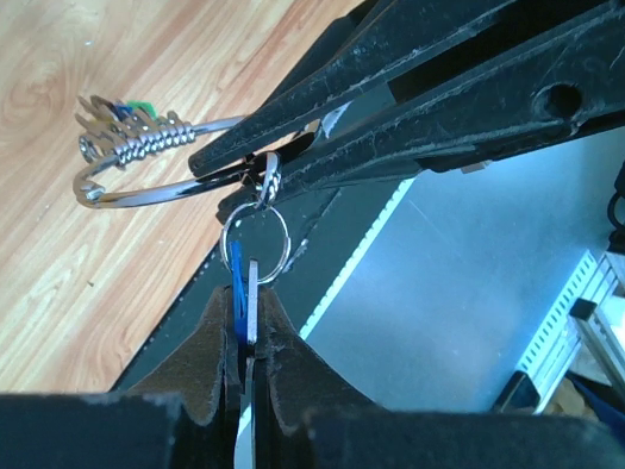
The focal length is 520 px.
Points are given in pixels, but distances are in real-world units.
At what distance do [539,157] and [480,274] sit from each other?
0.15 m

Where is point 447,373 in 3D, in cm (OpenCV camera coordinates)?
(15.3, 16.0, 61.6)

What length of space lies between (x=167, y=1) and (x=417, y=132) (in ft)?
0.91

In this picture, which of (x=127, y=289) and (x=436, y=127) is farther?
(x=127, y=289)

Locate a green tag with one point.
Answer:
(144, 107)

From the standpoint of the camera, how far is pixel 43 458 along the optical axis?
0.095 feet

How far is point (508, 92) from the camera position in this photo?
11.5cm

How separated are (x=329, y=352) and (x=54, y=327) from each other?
25.4 cm

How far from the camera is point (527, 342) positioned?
70.8 centimetres

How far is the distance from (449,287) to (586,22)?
492 mm

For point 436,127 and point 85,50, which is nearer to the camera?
point 436,127

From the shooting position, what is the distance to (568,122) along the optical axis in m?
0.12

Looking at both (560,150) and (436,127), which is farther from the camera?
(560,150)

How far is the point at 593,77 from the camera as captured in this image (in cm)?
11.2

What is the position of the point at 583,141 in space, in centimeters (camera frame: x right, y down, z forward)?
(32.7, -11.4, 66.8)

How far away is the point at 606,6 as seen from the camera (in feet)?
0.35

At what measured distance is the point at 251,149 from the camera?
4.79 inches

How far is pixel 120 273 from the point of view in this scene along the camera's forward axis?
35.5cm

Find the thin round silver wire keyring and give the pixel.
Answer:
[287,241]
